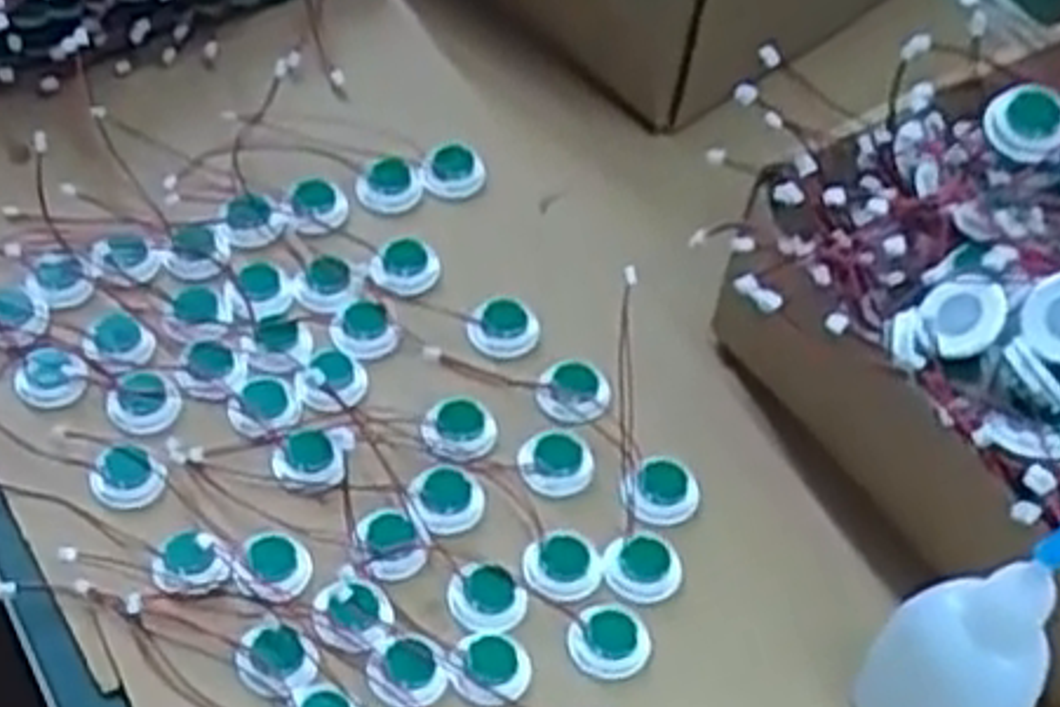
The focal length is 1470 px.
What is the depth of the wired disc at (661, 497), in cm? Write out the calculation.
Edge pixels: (623, 492), (700, 492)
Real size ≈ 2.3 cm
Size in the image = 700 - 623 = 77 px
Depth = focal length × real size / size in the image = 1470 × 2.3 / 77 = 43.9 cm
